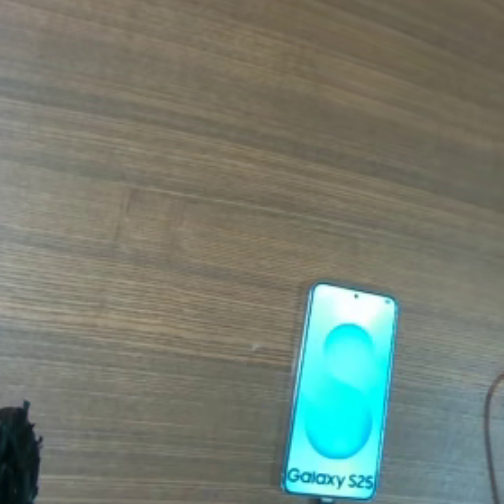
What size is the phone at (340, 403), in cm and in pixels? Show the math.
Real span ≈ 14.4 cm
Opposite edges: (328, 495), (356, 290)
Apparent span = √((356 - 328)² + (495 - 290)²) = 207 px
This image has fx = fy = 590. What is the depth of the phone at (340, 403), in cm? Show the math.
Depth = focal length · real span / apparent span = 590 · 14.4 / 207 = 41.0 cm
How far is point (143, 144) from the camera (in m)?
0.405
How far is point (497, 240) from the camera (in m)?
0.502
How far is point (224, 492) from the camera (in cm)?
38.2
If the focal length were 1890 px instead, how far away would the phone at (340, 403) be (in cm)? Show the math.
Depth = focal length · real span / apparent span = 1890 · 14.4 / 207 = 131.5 cm
